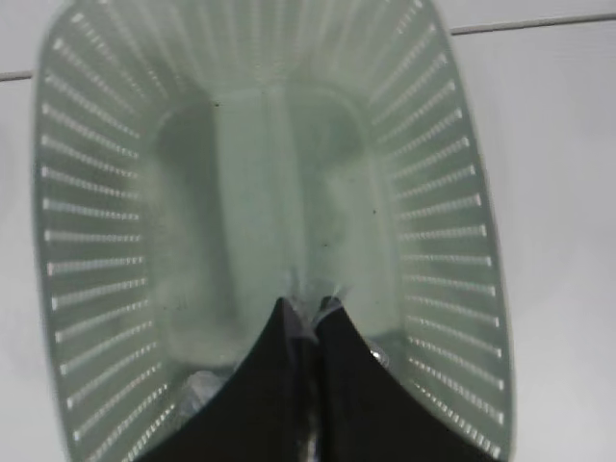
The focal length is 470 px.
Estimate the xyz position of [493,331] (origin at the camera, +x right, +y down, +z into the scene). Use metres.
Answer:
(0.067, 0.044, 0.175)

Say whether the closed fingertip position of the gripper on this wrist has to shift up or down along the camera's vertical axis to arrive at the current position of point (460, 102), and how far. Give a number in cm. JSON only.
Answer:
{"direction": "up", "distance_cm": 6.7}

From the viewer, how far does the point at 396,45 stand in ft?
0.669

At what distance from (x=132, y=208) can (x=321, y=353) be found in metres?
0.175

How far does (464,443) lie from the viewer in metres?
0.064

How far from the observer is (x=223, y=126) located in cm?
25.6

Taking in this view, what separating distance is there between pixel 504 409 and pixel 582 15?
9.13 inches

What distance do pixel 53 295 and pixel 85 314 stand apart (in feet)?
0.068

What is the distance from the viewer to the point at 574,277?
0.265 m

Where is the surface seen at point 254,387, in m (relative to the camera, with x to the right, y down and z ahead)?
(-0.009, 0.029, 0.078)

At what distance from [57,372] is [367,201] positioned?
0.541 ft

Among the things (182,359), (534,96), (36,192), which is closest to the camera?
(36,192)

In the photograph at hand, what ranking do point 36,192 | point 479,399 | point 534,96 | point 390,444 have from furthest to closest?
point 534,96 → point 479,399 → point 36,192 → point 390,444

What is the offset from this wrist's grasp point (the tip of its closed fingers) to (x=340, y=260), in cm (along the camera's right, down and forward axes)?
(1.8, 0.1, 13.5)

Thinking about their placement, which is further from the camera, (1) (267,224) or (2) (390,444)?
(1) (267,224)

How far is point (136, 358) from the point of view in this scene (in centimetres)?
21.3

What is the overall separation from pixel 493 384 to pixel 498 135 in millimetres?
146

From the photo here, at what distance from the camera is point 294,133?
0.259 metres

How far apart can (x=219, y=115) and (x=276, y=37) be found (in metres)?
0.058

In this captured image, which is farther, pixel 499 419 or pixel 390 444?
pixel 499 419

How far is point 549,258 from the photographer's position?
264 millimetres

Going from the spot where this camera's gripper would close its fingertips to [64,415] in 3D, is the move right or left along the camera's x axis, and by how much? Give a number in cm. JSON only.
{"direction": "left", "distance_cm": 7.8}

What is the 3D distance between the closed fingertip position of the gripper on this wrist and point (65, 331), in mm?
95

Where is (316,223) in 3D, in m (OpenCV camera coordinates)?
(0.003, 0.006, 0.257)

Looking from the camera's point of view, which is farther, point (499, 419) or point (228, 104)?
point (228, 104)

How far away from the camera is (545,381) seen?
25.9 cm

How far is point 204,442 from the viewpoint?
2.48 inches
